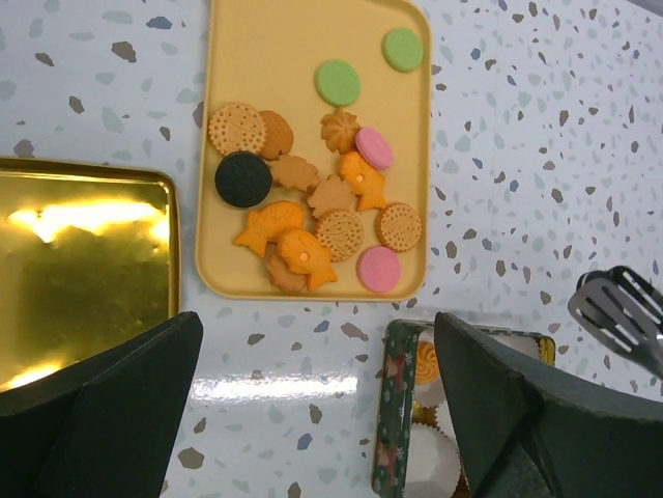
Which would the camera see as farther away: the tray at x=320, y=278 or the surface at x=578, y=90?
The surface at x=578, y=90.

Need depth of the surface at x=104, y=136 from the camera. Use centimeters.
Around 31.4 cm.

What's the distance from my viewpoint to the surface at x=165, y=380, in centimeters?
Around 11.6 cm.

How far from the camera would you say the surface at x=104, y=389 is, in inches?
Around 3.4 in.

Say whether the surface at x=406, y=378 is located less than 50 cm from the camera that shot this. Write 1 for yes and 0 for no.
1

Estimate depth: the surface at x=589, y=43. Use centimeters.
Around 53.7 cm.

